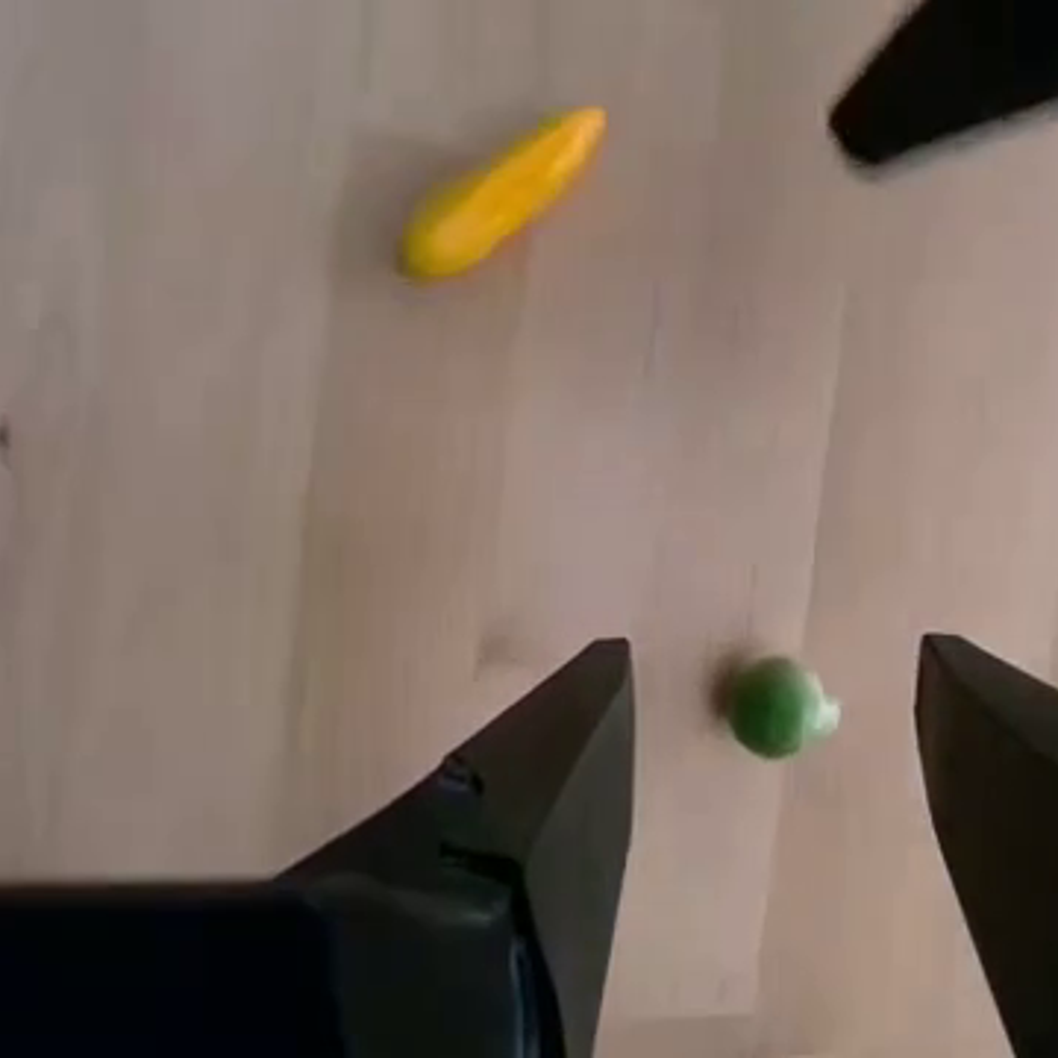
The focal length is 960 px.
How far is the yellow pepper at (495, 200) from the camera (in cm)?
25.1
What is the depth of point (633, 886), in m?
0.27
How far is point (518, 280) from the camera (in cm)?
25.1
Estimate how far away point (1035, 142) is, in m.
0.30
